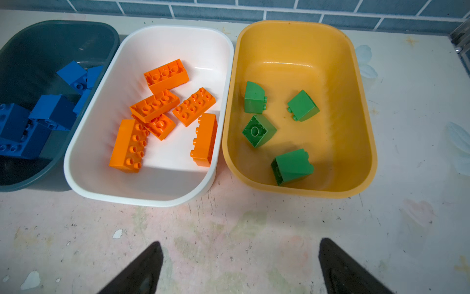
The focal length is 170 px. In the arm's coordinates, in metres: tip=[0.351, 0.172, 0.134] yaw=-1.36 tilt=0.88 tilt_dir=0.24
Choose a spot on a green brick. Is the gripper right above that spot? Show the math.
Green brick: at (302, 106)
Spot straight below the gripper: (241, 238)
Gap right in the picture ≈ 0.094 m
Gap up in the picture ≈ 0.163 m
Picture right, in the arm's axes = (cos(yaw), sin(yaw)) = (cos(-1.36), sin(-1.36)) = (0.209, -0.978)
Picture up, in the arm's axes = (-sin(yaw), cos(yaw)) = (0.978, 0.209)
Move = gap right × picture right + gap up × picture up = 0.094 × (0.209, -0.978) + 0.163 × (0.978, 0.209) = (0.179, -0.058) m
Goal = tip + move = (0.351, 0.172) + (0.179, -0.058) = (0.530, 0.114) m
Length of the move = √(0.179² + (-0.058)²) = 0.188 m
Lined up (within 0.02 m)? 0.188 ≥ 0.02, so no
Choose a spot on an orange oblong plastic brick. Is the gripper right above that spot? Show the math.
Orange oblong plastic brick: at (128, 154)
Spot straight below the gripper: (241, 238)
Gap right in the picture ≈ -0.143 m
Gap up in the picture ≈ 0.093 m
Picture right, in the arm's axes = (cos(yaw), sin(yaw)) = (cos(-1.36), sin(-1.36)) = (0.209, -0.978)
Picture up, in the arm's axes = (-sin(yaw), cos(yaw)) = (0.978, 0.209)
Move = gap right × picture right + gap up × picture up = -0.143 × (0.209, -0.978) + 0.093 × (0.978, 0.209) = (0.061, 0.159) m
Goal = tip + move = (0.351, 0.172) + (0.061, 0.159) = (0.412, 0.331) m
Length of the move = √(0.061² + 0.159²) = 0.170 m
Lined up (within 0.02 m)? 0.170 ≥ 0.02, so no
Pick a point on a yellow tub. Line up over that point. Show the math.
Yellow tub: at (292, 56)
Spot straight below the gripper: (241, 238)
Gap right in the picture ≈ 0.096 m
Gap up in the picture ≈ 0.268 m
Picture right, in the arm's axes = (cos(yaw), sin(yaw)) = (cos(-1.36), sin(-1.36)) = (0.209, -0.978)
Picture up, in the arm's axes = (-sin(yaw), cos(yaw)) = (0.978, 0.209)
Move = gap right × picture right + gap up × picture up = 0.096 × (0.209, -0.978) + 0.268 × (0.978, 0.209) = (0.282, -0.038) m
Goal = tip + move = (0.351, 0.172) + (0.282, -0.038) = (0.633, 0.134) m
Length of the move = √(0.282² + (-0.038)²) = 0.285 m
Lined up already (within 0.02 m)? 0.285 ≥ 0.02, so no
